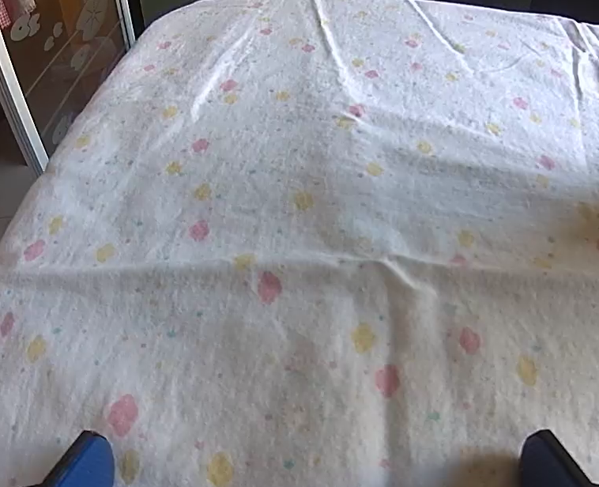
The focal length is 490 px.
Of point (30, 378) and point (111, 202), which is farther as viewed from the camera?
point (111, 202)

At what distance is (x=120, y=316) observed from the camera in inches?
5.41

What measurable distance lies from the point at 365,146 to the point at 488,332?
3.56 inches

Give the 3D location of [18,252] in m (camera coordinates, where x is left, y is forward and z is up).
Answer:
(0.102, 0.155, -0.001)

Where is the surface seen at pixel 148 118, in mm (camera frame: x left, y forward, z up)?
(69, 210, 58)

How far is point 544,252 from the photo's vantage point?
150mm

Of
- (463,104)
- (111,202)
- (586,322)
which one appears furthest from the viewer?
(463,104)

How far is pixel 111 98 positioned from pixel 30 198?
0.07 meters

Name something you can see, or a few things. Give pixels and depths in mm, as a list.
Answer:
- tabletop (321, 274): 145 mm

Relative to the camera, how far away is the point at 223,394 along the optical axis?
120mm

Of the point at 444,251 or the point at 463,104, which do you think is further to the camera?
the point at 463,104

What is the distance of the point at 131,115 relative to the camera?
8.37 inches

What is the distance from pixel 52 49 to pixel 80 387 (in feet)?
3.80

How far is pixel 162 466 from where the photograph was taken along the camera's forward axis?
0.350ft

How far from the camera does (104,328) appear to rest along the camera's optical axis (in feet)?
0.44

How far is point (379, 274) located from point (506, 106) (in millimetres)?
129

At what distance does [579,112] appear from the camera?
8.47 inches

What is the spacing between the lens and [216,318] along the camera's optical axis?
13.6 centimetres
